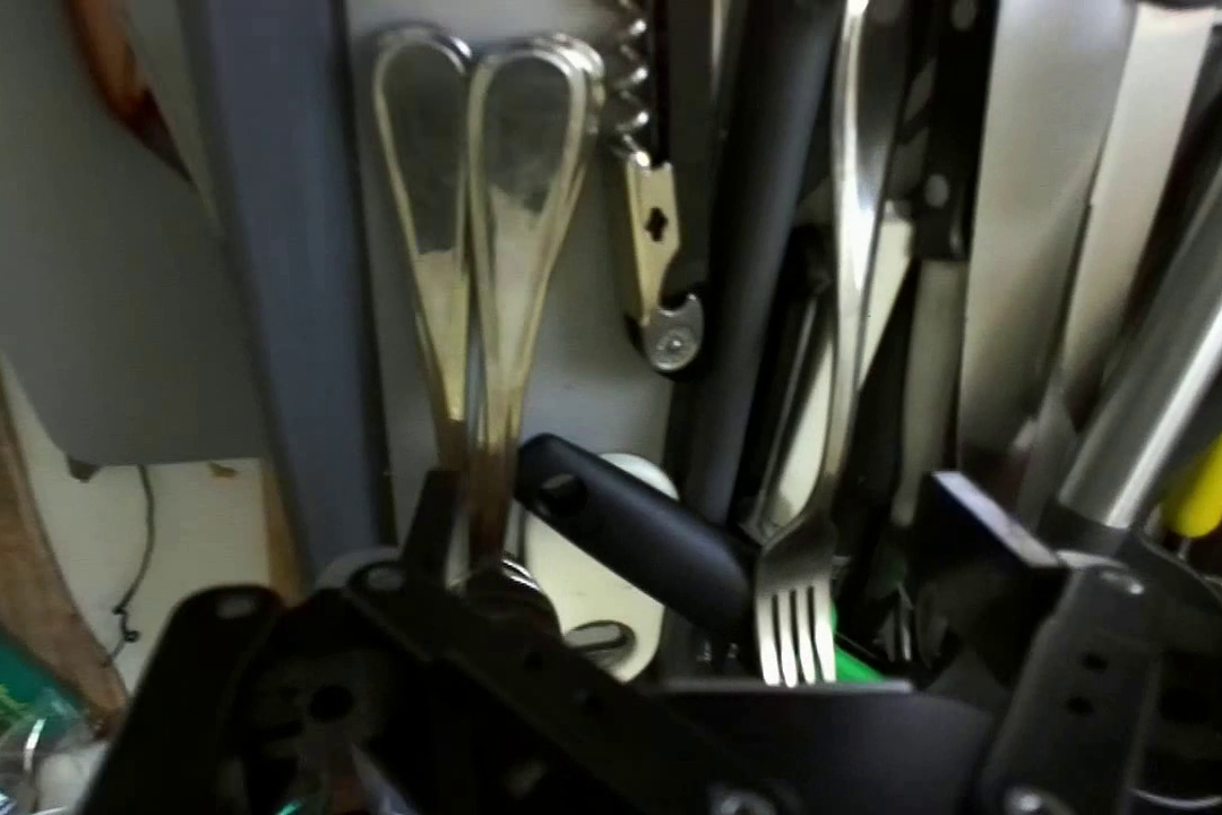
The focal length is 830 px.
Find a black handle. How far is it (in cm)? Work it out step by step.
Location: (637, 522)
Edge pixels: (615, 573), (660, 491)
Apparent span = sqrt((660 - 615)**2 + (573 - 491)**2) = 94 px
Physical span ~ 2.6 cm
Distance = focal length * physical span / apparent span = 830 * 2.6 / 94 = 23.0 cm
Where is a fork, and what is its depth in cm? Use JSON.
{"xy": [801, 590], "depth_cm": 24.0}
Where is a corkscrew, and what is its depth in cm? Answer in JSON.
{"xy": [654, 228], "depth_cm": 19.3}
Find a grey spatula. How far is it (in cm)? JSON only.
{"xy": [95, 284], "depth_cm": 18.6}
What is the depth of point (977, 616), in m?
0.14
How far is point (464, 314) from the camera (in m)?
0.20
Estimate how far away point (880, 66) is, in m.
0.18
